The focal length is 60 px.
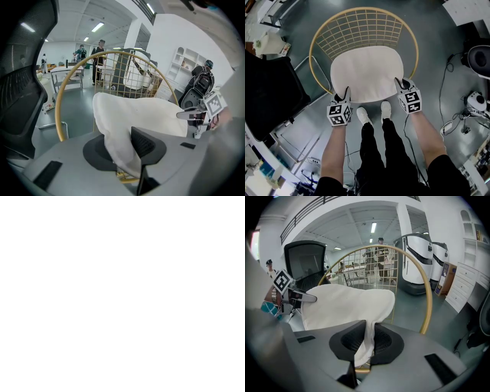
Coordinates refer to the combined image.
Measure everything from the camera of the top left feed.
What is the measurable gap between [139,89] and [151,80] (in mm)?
481

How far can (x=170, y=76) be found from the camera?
4.832 feet

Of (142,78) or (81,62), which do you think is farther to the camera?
(142,78)

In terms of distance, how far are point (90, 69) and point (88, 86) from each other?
7.636 ft

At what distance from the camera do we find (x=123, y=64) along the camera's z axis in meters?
1.141

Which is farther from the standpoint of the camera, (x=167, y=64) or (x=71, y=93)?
(x=167, y=64)

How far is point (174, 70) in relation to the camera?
133.8cm

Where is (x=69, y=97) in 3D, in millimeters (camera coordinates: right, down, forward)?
(-1086, -22, 913)

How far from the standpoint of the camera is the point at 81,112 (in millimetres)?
752

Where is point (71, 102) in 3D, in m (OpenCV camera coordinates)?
(-0.936, 0.064, 0.841)

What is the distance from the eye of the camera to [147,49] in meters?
1.794

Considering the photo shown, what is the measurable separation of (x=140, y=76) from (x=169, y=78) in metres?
1.231

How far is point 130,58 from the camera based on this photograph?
1.030 meters

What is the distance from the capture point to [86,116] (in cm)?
72.2

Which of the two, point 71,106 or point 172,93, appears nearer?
point 172,93

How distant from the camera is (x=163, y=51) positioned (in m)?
1.425

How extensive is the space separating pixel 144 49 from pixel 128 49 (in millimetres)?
3638
